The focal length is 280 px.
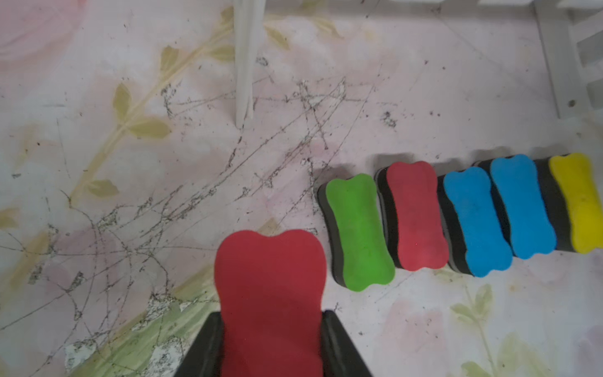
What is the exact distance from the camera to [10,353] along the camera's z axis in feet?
0.515

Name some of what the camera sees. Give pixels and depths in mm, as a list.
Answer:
- red eraser [268,267]: 93 mm

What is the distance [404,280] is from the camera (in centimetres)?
22.2

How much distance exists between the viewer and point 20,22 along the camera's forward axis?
172 millimetres

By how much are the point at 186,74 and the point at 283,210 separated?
0.120m

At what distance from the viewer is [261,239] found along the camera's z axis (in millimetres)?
95

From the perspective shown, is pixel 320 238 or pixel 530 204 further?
pixel 530 204

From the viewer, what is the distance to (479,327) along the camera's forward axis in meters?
0.232

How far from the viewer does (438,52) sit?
251mm

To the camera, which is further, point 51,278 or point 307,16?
point 307,16

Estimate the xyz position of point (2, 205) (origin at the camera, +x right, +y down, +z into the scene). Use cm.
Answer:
(-19.4, 1.1, 16.1)

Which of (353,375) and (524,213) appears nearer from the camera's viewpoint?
(353,375)

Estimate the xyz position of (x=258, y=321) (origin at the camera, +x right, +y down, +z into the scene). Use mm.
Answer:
(-14, 38, 88)

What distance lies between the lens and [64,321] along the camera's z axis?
165 millimetres

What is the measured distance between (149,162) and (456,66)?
10.39 inches

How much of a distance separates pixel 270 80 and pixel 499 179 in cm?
18.7

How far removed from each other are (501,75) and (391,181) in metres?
0.155

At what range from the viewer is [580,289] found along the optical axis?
25.6cm
